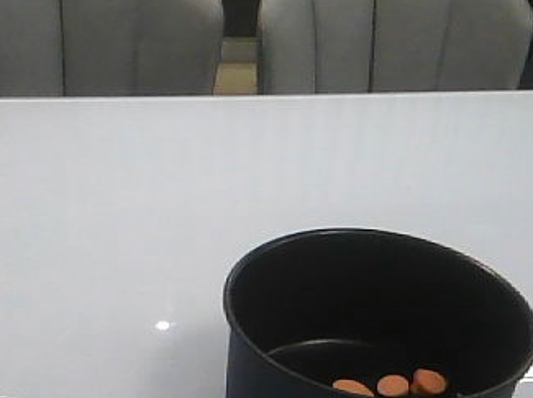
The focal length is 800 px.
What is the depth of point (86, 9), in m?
1.249
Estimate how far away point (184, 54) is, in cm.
123.8
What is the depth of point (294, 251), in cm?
50.3
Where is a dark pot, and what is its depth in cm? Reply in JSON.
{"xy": [323, 305], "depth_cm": 53.3}
